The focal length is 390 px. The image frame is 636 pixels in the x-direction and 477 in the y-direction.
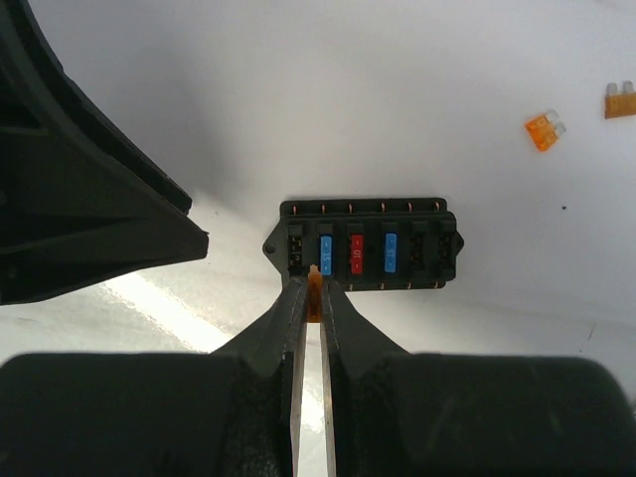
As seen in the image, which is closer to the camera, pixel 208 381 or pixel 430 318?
pixel 208 381

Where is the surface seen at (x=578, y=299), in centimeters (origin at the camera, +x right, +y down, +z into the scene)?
(16.0, 3.6, 23.9)

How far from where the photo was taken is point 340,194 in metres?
0.224

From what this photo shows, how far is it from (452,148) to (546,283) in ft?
0.333

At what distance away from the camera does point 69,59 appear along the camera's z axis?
0.208m

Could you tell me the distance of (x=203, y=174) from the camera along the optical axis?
21.9 cm

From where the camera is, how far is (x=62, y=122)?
0.117m

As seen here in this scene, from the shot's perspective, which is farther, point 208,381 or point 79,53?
point 79,53

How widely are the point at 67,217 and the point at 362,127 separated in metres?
0.151

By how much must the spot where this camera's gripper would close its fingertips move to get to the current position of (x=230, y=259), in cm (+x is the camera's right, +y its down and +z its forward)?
(-4.7, -0.7, 7.7)

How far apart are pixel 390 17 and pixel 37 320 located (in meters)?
0.265

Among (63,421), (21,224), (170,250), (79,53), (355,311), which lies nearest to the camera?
(63,421)

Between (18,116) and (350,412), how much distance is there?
0.123 metres

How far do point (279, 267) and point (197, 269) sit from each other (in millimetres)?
49

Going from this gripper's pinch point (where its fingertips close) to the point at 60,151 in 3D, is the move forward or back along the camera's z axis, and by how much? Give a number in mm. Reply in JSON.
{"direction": "back", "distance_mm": 29}

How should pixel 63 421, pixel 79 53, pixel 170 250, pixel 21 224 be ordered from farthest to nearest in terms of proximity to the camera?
pixel 79 53 > pixel 170 250 > pixel 21 224 > pixel 63 421

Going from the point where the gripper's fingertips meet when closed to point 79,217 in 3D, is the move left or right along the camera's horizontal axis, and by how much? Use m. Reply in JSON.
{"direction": "left", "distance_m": 0.081}

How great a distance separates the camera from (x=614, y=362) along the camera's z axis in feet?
0.806

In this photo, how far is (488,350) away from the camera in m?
0.240

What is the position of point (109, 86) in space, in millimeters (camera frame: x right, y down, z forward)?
(-115, -84, 211)

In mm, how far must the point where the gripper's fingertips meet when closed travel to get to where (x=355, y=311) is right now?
45

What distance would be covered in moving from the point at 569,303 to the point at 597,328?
26 millimetres

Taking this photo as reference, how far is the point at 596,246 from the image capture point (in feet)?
0.772

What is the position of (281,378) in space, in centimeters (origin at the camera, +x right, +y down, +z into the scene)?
(-0.4, 1.4, 4.1)

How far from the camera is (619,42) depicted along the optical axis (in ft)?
0.722

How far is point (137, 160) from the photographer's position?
0.177 m

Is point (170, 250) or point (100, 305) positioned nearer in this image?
point (170, 250)
